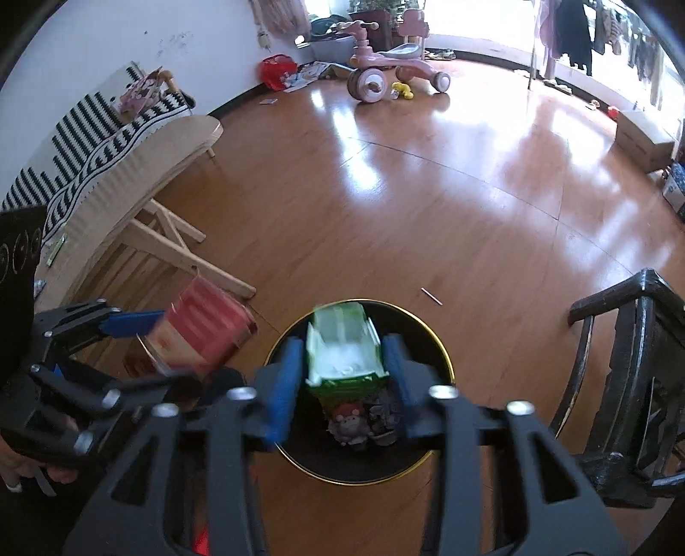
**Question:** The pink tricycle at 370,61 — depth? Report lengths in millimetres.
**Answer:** About 1015 mm.

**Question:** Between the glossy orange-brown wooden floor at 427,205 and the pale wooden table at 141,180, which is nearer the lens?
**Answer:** I'd say the pale wooden table.

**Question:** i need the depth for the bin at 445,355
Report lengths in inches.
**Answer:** About 11.3 in.

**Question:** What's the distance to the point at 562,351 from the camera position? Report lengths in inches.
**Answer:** Looks like 17.8 in.

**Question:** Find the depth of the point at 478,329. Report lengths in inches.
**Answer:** About 21.1 in from the camera.

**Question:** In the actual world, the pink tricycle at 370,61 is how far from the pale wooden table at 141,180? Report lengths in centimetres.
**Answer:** I get 128.5 cm.

